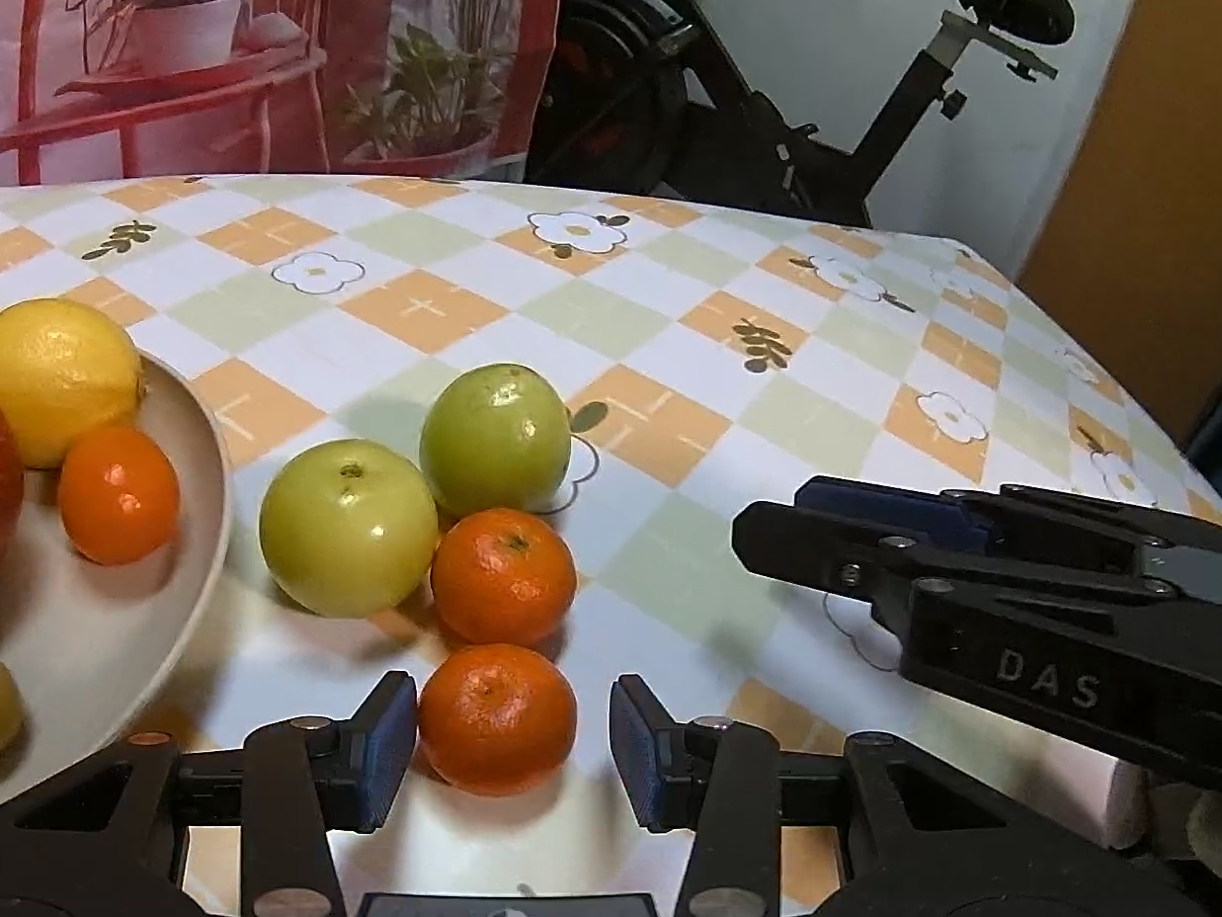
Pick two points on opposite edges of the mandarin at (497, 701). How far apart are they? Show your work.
True size: about 3.0 cm
Edges: (497, 644), (497, 795)
Size in the image = 795 - 644 = 151 px
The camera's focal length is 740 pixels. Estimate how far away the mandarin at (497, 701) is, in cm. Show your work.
Depth = focal length * true size / size in the image = 740 * 3.0 / 151 = 14.7 cm
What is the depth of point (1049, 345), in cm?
40.0
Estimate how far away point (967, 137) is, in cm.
100.5
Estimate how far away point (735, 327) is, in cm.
31.7
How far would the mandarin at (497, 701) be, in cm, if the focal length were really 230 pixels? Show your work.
Depth = focal length * true size / size in the image = 230 * 3.0 / 151 = 4.6 cm
